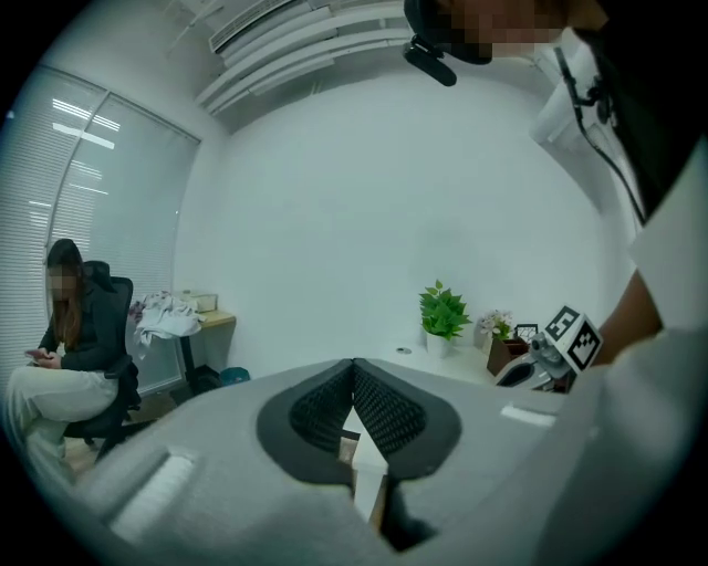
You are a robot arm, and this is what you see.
Operator: depth of point x=453, y=271
Robot: Maybe 0.716 m.
Operator: Work out which of point x=341, y=280 and point x=256, y=286 is closer to the camera.
Robot: Point x=341, y=280 sits closer.
Operator: From this vantage point, how far off is point x=245, y=240?
Robot: Roughly 1.094 m.
